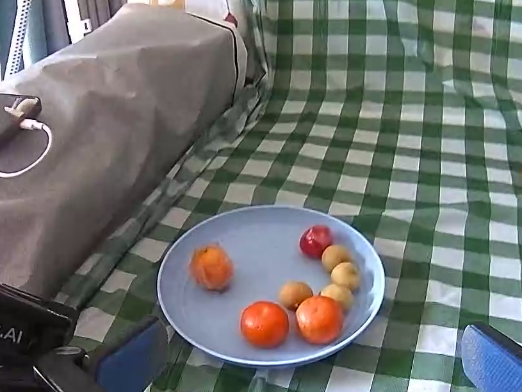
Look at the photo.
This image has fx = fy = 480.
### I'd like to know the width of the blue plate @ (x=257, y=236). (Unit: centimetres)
Maybe 19.8 centimetres.

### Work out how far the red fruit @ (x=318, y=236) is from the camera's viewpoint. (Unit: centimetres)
The depth is 45.5 centimetres.

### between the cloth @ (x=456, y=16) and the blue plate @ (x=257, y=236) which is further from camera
The cloth, by depth.

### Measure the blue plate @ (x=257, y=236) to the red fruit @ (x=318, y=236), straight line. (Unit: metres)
Roughly 0.066 metres.

